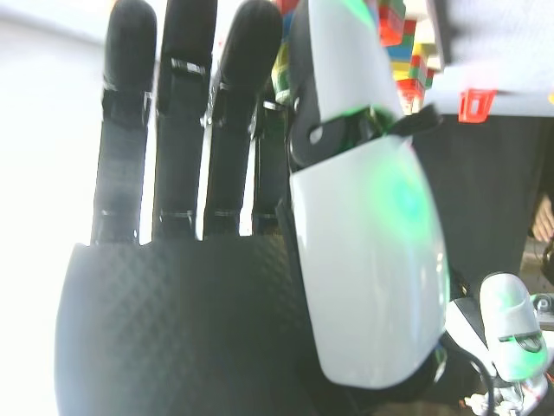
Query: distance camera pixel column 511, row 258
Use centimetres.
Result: Approx. 70.9 centimetres.
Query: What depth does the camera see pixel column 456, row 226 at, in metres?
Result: Approx. 0.713 metres.
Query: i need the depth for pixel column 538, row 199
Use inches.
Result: Approx. 27.2 inches.
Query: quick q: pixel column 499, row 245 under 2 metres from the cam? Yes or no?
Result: Yes.
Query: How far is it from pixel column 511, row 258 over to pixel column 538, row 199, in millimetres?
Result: Approx. 170 millimetres.
